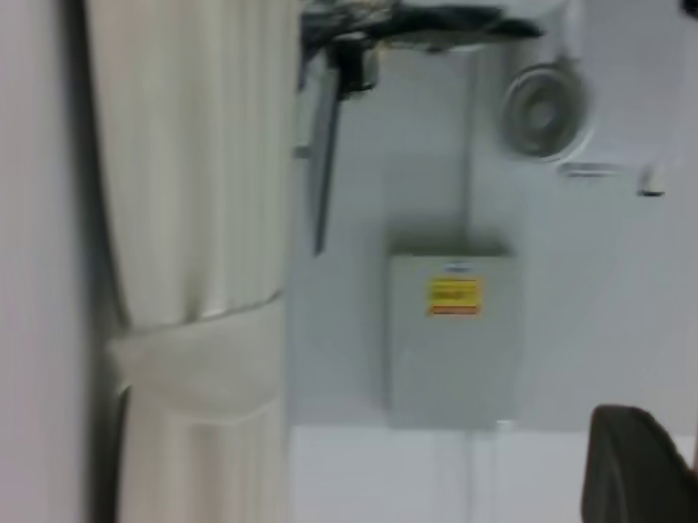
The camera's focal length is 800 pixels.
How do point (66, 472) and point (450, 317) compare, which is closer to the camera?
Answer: Point (66, 472)
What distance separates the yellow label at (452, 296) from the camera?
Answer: 3.03 m
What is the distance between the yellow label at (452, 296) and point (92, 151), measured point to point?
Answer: 2.39 m
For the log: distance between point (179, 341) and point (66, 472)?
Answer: 0.14 m
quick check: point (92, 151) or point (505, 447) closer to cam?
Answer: Point (92, 151)
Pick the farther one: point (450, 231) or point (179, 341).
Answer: Point (450, 231)
